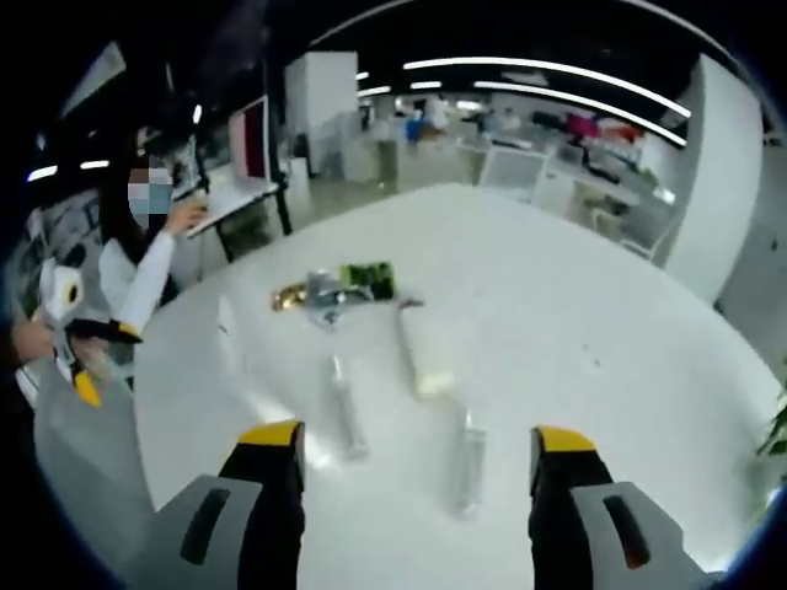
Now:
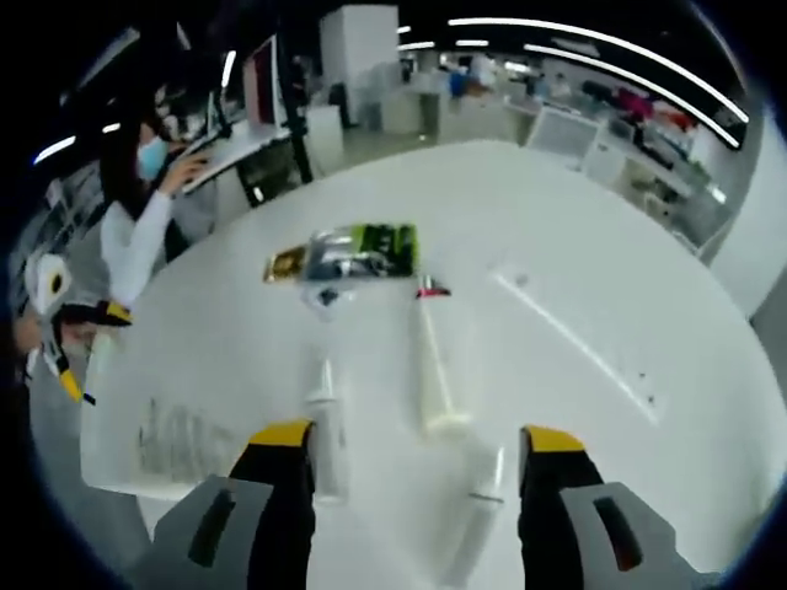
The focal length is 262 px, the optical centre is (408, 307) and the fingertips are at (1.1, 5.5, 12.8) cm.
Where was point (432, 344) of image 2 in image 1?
[415, 338]
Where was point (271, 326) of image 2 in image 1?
[286, 342]
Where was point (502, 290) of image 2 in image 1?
[474, 304]
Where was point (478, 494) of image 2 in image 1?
[470, 429]
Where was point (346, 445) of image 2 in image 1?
[361, 414]
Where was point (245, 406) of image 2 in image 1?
[270, 401]
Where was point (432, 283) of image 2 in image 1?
[409, 300]
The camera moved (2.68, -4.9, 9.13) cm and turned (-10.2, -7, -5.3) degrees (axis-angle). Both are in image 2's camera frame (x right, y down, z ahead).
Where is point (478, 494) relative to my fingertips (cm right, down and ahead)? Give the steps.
In image 1: (470, 429)
Lens distortion: too large to triangulate
Depth by eye ≈ 15.1 cm
Right of the camera ≈ 5.2 cm
Down from the camera ≈ 13.8 cm
Offset = (right, down, depth) - fingertips = (5.2, 13.8, 15.1) - (1.1, 5.5, 12.8) = (4.1, 8.3, 2.3) cm
Would closing now pinch that exact spot? no
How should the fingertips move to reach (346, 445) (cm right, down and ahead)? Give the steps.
In image 1: (361, 414)
Lens distortion: too large to triangulate
Depth by eye ≈ 19.3 cm
Right of the camera ≈ -5.2 cm
Down from the camera ≈ 11.6 cm
Offset = (right, down, depth) - fingertips = (-5.2, 11.6, 19.3) - (1.1, 5.5, 12.8) = (-6.3, 6.1, 6.5) cm
Would closing now pinch that exact spot? no
